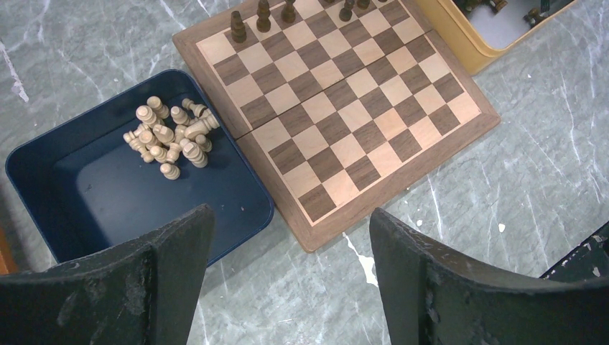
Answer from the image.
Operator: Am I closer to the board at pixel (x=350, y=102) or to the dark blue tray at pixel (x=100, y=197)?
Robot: board
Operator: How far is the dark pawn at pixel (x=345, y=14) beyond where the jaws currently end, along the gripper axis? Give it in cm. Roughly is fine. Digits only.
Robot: 30
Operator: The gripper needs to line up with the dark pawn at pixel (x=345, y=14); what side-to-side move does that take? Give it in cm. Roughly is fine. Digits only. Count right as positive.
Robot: 5
